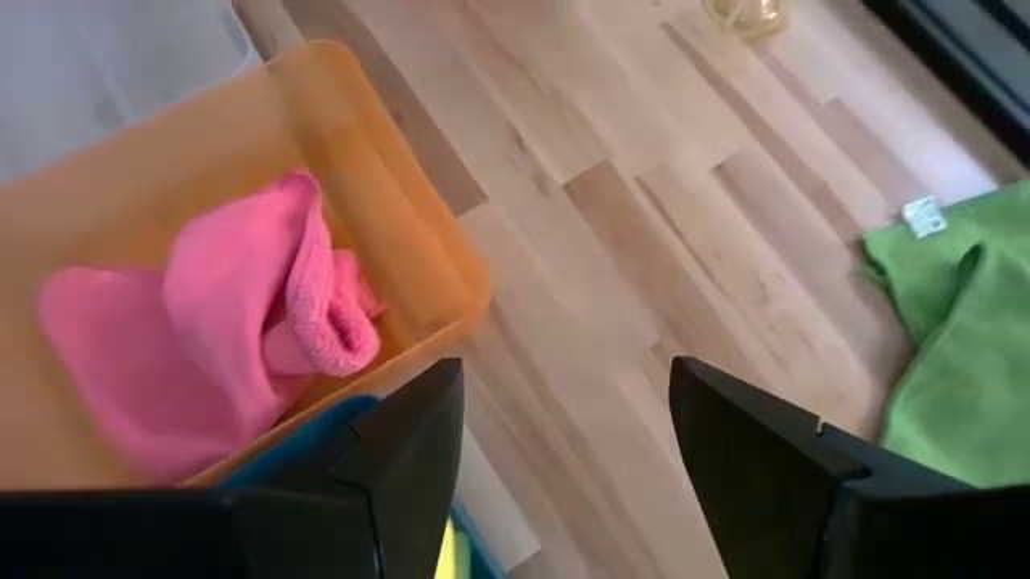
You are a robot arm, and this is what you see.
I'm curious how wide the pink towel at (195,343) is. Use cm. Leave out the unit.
10.1
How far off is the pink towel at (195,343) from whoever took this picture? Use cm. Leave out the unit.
24.2
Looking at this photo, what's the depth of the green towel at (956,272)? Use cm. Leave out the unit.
31.6
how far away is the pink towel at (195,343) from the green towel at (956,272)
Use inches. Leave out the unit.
16.8
